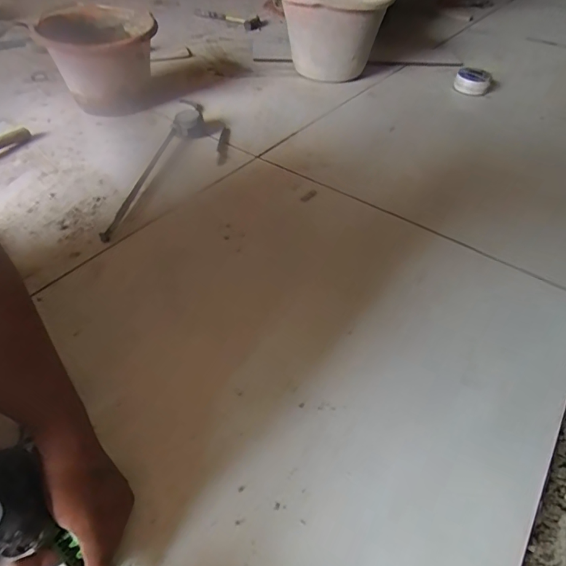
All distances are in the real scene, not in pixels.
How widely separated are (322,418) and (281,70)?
1.076 m

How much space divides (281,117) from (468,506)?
935mm

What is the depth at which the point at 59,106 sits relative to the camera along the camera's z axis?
1.018 meters

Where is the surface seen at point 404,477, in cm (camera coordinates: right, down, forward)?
(11.9, 19.0, 41.6)

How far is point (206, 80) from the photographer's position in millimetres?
1119

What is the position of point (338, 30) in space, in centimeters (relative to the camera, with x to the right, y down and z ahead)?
(14.1, -64.5, 105.6)

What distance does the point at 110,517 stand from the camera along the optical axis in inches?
13.36

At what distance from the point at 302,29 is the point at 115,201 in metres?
0.712

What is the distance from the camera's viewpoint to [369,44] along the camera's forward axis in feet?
3.668

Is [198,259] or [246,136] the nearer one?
[198,259]

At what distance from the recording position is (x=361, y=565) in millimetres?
364

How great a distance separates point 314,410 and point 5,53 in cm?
146.7

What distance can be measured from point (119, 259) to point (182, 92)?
0.626m

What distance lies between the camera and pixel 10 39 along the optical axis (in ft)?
4.287

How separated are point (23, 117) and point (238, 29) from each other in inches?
38.28

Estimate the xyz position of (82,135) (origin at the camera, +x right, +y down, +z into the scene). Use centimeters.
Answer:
(-42.8, -31.5, 90.1)

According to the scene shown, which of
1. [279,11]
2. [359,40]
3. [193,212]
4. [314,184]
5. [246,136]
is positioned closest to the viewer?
[193,212]

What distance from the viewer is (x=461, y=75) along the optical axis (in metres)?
1.161

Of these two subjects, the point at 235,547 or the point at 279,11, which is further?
the point at 279,11

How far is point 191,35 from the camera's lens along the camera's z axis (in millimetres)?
1463

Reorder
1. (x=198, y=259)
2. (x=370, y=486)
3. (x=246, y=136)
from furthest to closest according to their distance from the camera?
(x=246, y=136) > (x=198, y=259) > (x=370, y=486)

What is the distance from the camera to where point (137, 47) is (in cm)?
88.6
